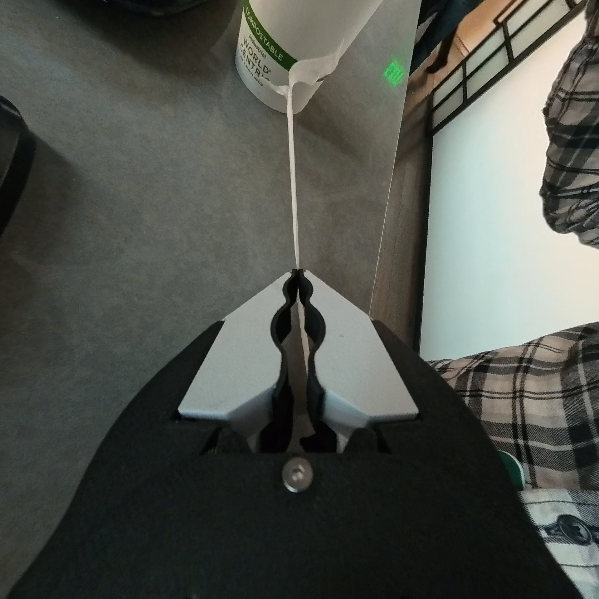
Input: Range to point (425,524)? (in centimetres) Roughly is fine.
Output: 4 cm.
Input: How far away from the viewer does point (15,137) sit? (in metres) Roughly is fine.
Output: 0.10 m.
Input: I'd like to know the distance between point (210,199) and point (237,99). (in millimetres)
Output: 92 mm.
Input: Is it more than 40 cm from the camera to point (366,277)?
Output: Nope.
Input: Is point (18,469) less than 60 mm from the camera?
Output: Nope.
